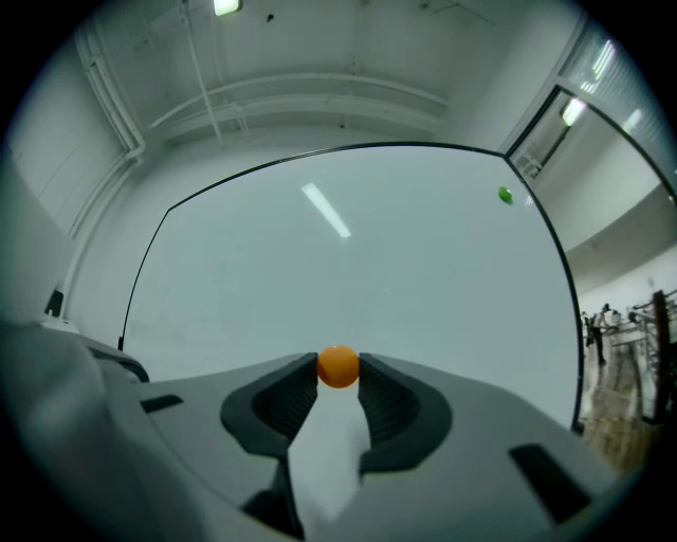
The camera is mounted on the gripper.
(1) How far do you reckon pixel 234,306 is from pixel 257,264? I need it in cm. Round it. Spell it out.
Solution: seven centimetres
(2) Identify the one closer to the camera: pixel 274,251 or pixel 344,129.
Solution: pixel 274,251
(3) Determine whether pixel 231,173 or pixel 234,306 is closer to the camera.
Solution: pixel 234,306
